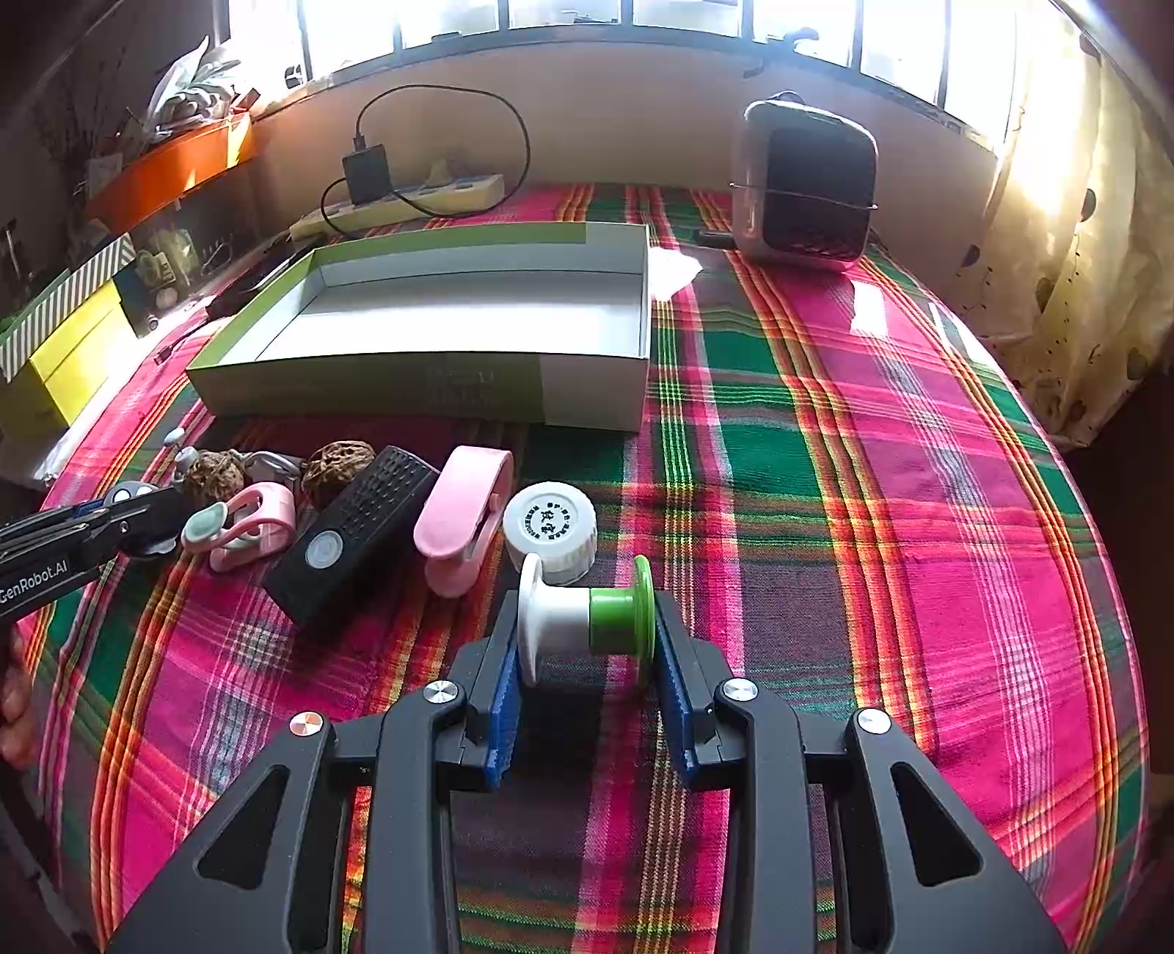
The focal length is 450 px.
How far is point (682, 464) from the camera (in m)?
0.162
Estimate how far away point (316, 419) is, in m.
0.184
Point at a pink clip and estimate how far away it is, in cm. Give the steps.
Position in the image: (470, 494)
Endpoints: (430, 588), (490, 448)
Size in the image = √((490 - 430)² + (588 - 448)²) = 152 px
Physical size ≈ 4.7 cm
Distance from the camera = focal length · physical size / size in the image = 450 · 4.7 / 152 = 13.9 cm
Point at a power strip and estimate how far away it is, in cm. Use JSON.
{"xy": [470, 194], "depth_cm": 36.9}
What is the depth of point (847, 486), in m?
0.156
